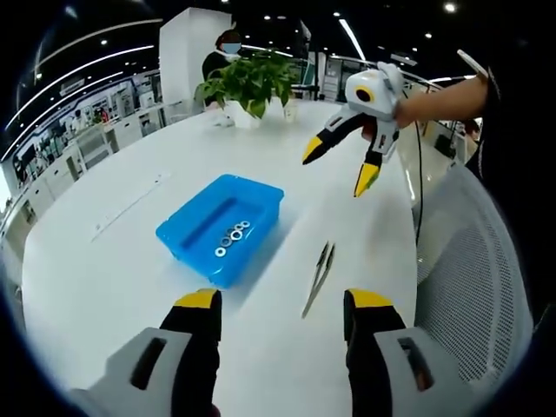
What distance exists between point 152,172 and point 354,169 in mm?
573

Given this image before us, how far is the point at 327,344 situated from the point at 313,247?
143 millimetres

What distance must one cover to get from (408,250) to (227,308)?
29.6 cm

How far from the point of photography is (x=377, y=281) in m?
0.215

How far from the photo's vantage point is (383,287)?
0.208m

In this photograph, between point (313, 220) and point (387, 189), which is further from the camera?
point (387, 189)

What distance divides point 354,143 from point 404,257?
50.3 centimetres

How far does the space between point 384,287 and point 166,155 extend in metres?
0.688

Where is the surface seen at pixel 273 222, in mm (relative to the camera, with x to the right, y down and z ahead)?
(-11, 22, 288)

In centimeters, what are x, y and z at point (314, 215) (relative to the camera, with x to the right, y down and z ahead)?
(6.1, 1.1, 31.8)

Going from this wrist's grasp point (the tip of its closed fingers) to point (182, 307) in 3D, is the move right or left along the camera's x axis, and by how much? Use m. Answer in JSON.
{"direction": "left", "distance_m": 0.055}

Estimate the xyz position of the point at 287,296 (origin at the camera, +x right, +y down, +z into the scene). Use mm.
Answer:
(8, 108, 205)

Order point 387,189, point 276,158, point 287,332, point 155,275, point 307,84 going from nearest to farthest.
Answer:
1. point 287,332
2. point 155,275
3. point 387,189
4. point 276,158
5. point 307,84

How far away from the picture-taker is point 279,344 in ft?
0.521

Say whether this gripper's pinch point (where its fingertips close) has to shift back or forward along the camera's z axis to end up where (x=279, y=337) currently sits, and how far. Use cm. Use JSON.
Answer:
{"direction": "forward", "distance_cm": 5.0}

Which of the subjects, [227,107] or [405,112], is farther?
[227,107]

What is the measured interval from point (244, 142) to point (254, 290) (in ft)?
1.619

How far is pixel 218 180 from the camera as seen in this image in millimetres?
303

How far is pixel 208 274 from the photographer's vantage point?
6.83 inches

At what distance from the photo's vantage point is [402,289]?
0.201 meters

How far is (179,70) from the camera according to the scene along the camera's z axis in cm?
214.5

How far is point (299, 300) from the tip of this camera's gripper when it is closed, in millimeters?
103

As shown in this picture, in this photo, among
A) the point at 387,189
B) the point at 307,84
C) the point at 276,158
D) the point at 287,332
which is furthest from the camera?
the point at 307,84

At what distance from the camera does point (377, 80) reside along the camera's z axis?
0.171 metres

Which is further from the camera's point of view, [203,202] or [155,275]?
[203,202]

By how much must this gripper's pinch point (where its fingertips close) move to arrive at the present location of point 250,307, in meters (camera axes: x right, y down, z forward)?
(-0.039, 0.059, 0.076)

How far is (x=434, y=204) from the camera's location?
0.941 feet
